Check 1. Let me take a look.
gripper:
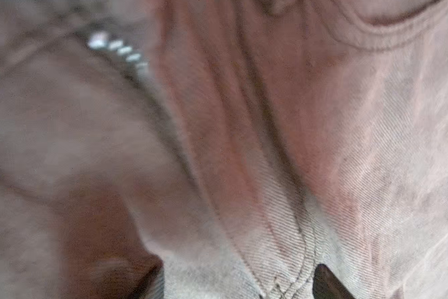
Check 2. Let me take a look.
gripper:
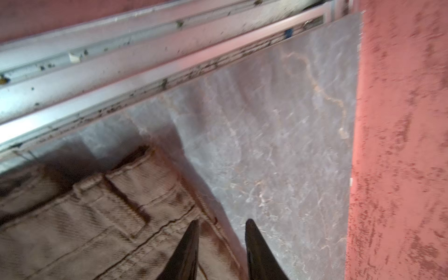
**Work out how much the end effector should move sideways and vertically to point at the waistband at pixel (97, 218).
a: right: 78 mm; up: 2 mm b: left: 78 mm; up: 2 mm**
b

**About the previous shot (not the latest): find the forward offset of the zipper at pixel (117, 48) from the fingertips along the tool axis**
12 mm

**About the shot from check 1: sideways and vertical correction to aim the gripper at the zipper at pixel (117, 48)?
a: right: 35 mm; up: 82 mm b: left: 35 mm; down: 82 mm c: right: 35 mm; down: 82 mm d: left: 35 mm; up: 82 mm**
d

